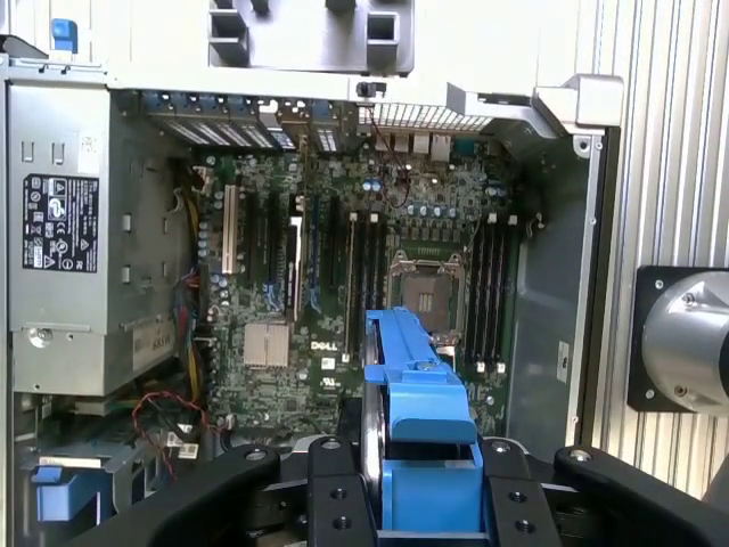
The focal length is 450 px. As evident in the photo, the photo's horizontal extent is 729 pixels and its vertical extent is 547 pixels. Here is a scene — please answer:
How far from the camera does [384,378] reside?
0.121 meters

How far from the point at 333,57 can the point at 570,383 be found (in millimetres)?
381

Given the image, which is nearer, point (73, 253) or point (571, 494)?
point (571, 494)

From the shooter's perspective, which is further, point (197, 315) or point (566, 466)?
point (197, 315)

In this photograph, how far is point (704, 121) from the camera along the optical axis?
1.572 ft

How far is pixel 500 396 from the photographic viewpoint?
47.9 centimetres

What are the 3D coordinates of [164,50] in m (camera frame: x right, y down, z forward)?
(-0.205, -0.235, 0.459)

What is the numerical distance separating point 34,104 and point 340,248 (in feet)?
0.884

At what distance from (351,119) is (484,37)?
0.220 metres

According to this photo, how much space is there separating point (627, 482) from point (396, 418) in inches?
2.00

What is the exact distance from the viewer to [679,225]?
1.602 ft

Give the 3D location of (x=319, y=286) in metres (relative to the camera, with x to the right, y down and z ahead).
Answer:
(-0.046, 0.007, 0.467)

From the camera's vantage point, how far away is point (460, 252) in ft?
1.534

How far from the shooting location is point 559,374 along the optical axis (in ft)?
1.207

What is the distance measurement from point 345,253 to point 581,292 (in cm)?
22.6

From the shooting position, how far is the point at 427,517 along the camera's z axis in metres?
0.098

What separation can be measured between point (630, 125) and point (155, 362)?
534 mm

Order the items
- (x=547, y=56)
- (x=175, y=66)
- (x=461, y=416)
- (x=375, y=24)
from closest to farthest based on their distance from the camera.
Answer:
(x=461, y=416) < (x=175, y=66) < (x=375, y=24) < (x=547, y=56)

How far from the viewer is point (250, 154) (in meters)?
0.455

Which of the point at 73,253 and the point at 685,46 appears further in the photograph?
the point at 685,46

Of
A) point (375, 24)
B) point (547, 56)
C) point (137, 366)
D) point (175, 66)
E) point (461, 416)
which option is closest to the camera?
point (461, 416)

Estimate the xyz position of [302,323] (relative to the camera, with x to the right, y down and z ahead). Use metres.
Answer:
(-0.064, 0.045, 0.470)

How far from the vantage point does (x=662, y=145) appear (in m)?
0.480
